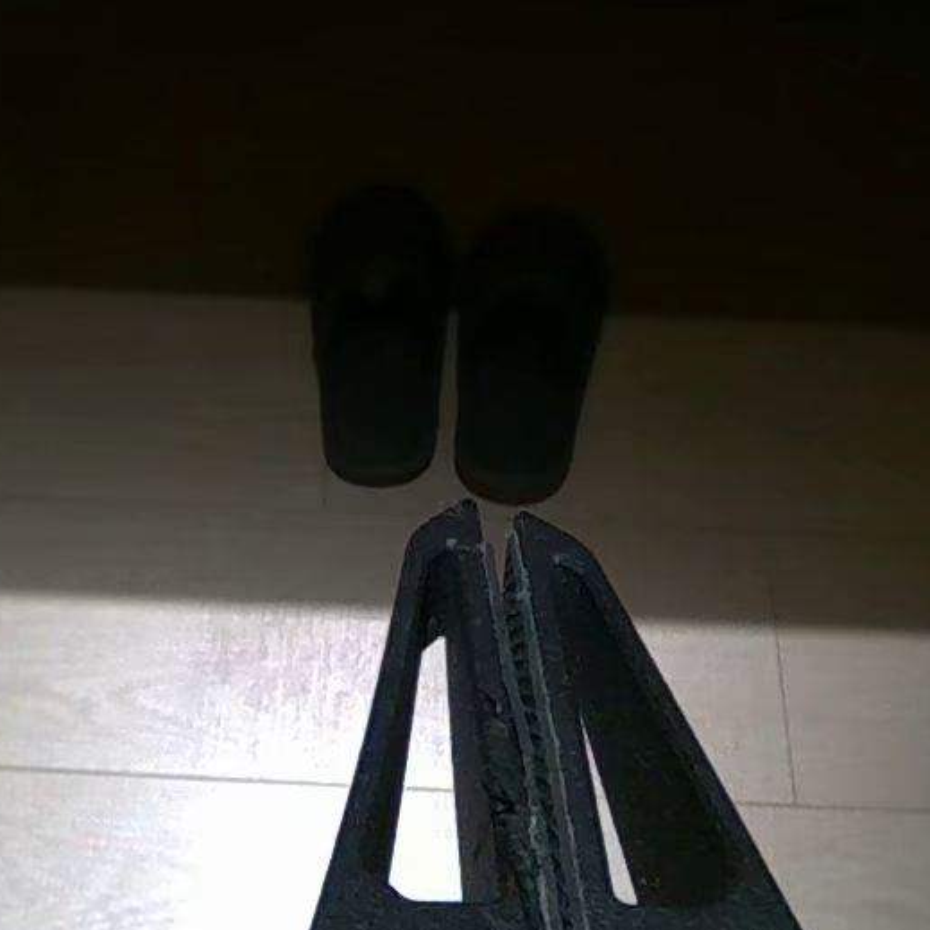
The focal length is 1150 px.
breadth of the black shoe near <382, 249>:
9.6cm
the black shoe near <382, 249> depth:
85.0cm
